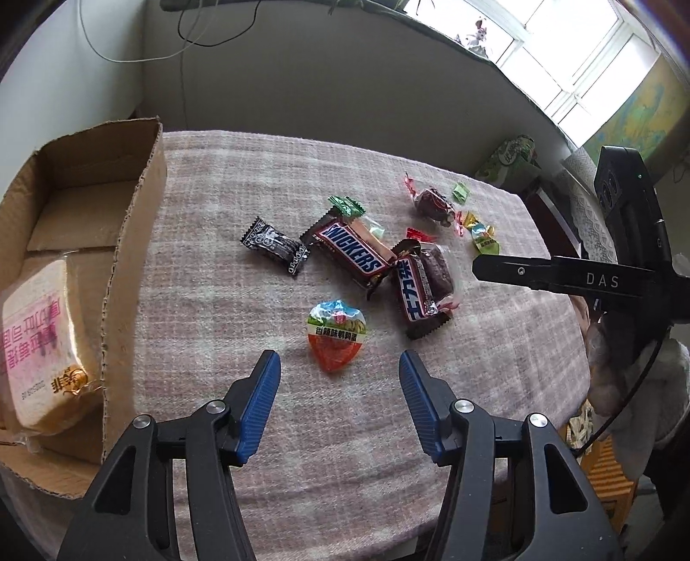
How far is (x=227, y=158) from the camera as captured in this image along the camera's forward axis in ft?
0.753

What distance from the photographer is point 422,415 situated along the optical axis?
0.080 m

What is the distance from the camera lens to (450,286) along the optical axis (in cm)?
20.9

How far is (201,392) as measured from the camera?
14.1cm

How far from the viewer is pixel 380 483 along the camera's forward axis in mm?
148

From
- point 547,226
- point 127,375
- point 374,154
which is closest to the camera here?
point 127,375

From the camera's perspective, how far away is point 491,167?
79.0 centimetres

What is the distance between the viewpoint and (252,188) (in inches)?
8.78

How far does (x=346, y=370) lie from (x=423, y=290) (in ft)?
0.270

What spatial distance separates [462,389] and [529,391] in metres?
0.116

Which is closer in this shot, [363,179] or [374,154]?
[363,179]

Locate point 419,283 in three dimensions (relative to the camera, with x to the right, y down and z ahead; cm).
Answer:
(6.0, -0.2, 19.5)

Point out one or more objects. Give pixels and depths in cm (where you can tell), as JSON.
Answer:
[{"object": "orange egg-shaped packet", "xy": [337, 335], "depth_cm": 17.3}, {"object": "wrapped bread packet", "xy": [43, 336]}, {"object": "pink checked tablecloth", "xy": [259, 181], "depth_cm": 22.9}, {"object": "open cardboard box", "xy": [142, 206], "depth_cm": 13.1}, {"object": "green candy", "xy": [347, 206], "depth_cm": 23.0}, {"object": "black candy", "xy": [276, 244], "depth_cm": 19.5}]

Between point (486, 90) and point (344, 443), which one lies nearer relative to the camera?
point (344, 443)

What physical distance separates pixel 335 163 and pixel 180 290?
21.1 cm

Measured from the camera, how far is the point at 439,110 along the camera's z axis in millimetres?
615

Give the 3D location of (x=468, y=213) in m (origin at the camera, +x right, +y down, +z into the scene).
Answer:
(0.172, -0.098, 0.316)

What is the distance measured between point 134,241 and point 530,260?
0.246 meters
